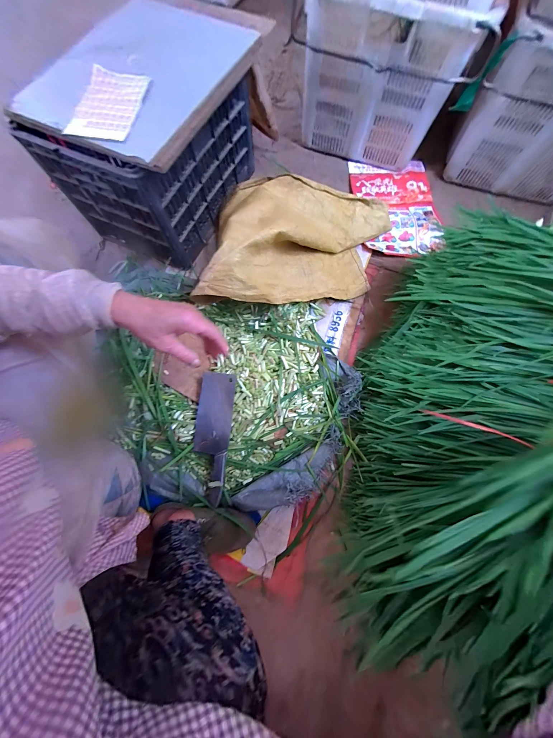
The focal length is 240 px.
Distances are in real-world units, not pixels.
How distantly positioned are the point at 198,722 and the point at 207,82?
1033mm

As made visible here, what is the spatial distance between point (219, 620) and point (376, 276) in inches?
32.93

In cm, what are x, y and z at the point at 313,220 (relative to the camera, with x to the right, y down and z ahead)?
(10.6, -42.1, 68.2)

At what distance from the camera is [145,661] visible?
0.215 meters

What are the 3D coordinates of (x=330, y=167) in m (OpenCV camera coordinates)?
(0.192, -0.719, 0.855)

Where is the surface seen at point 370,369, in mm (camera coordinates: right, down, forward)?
(237, 1, 606)

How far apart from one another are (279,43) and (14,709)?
163.1 centimetres

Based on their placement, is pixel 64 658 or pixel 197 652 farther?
pixel 197 652

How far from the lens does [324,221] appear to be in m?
0.694

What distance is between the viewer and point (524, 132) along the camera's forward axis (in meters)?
0.647

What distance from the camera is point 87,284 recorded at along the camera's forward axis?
0.273 meters

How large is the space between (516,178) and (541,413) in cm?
76.7

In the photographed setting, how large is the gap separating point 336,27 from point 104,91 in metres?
0.563

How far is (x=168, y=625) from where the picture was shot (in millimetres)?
234

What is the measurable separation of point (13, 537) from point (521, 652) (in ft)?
1.361

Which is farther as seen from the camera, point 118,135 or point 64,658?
point 118,135

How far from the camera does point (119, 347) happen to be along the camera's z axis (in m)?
0.670

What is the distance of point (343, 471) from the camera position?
59.9 centimetres

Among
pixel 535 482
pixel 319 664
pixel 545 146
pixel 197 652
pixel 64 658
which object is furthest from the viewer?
pixel 545 146

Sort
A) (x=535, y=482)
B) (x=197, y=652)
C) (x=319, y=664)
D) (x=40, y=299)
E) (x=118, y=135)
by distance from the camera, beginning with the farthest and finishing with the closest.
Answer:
1. (x=319, y=664)
2. (x=118, y=135)
3. (x=535, y=482)
4. (x=40, y=299)
5. (x=197, y=652)

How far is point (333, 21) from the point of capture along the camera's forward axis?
57.4cm

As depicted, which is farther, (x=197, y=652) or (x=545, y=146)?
(x=545, y=146)

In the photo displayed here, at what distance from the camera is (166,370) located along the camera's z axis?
2.059 ft
